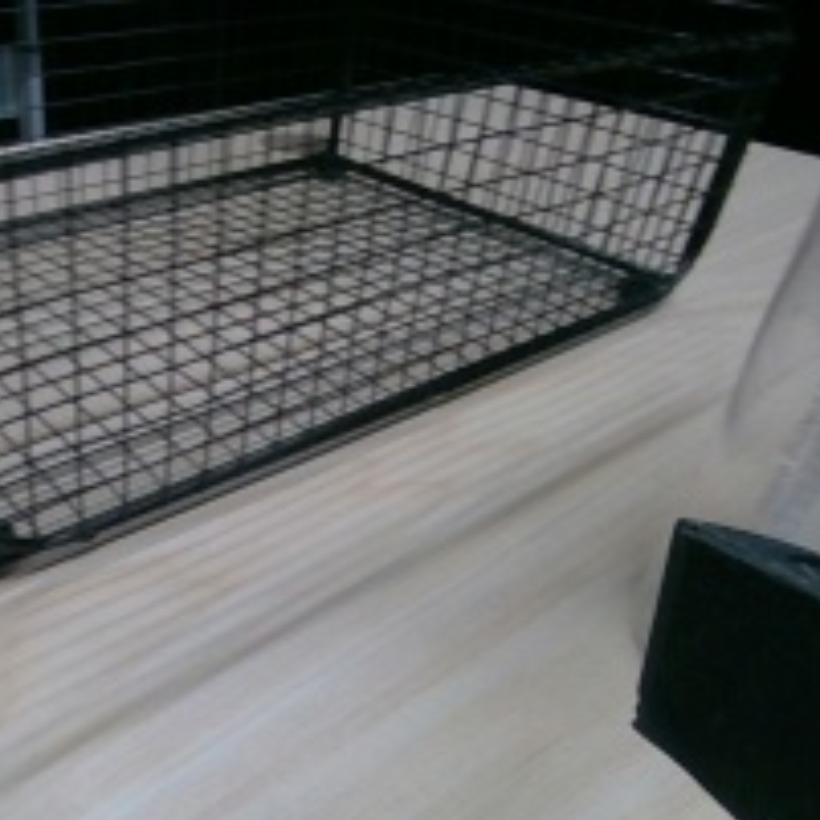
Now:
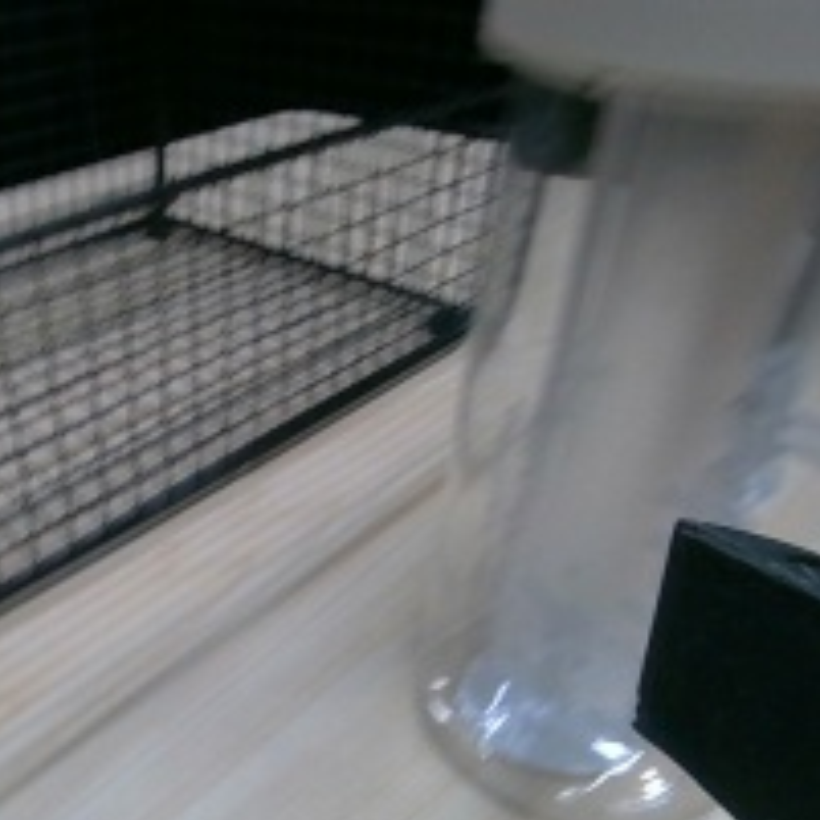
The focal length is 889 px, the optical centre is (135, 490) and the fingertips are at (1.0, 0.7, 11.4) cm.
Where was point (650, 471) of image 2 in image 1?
out of view
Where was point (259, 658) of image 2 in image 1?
[467, 576]
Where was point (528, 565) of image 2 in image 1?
out of view
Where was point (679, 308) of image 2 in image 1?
out of view
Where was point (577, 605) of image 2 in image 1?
out of view
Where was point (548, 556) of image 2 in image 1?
out of view
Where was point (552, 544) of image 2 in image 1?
out of view
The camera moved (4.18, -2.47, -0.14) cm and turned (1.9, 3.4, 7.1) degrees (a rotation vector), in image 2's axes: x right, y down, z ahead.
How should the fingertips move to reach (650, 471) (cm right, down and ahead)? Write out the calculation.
Match in image 1: out of view, so can't triangulate
Depth by eye: about 14.2 cm
Right of the camera = (x - centre x) * depth / focal length = (650 - 135) * 14.2 / 889 = 8.2 cm
Down from the camera = (y - centre y) * depth / focal length = (471 - 490) * 14.2 / 889 = -0.3 cm
From the fingertips = (right, down, depth) - fingertips = (8.2, -0.3, 14.2) - (1.0, 0.7, 11.4) = (7.2, -1.0, 2.8) cm
Between the fingers? no
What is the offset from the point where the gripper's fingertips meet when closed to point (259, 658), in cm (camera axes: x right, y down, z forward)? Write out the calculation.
Match in image 1: (467, 576)
Lens distortion: small
Without the rotation = (467, 576) rotated by (-1.9, -3.4, -7.1) degrees = (419, 566)
Parallax in x = 419 - 259 = 160 px
Pixels from centre = 419 - 135 = 284 px
Depth = (focal length * move right - pixels from centre * move ahead) / parallax = (889 * 4.18 - 284 * (-0.14)) / 160 = (3716.02 - (-39.76)) / 160 = 3755.78 / 160 = 23.5 cm
Right of the camera = (x - centre x) * depth / focal length = (259 - 135) * 23.5 / 889 = 3.3 cm
Down from the camera = (y - centre y) * depth / focal length = (658 - 490) * 23.5 / 889 = 4.4 cm
From the fingertips = (right, down, depth) - fingertips = (3.3, 4.4, 23.5) - (1.0, 0.7, 11.4) = (2.3, 3.7, 12.1) cm
Between the fingers? no
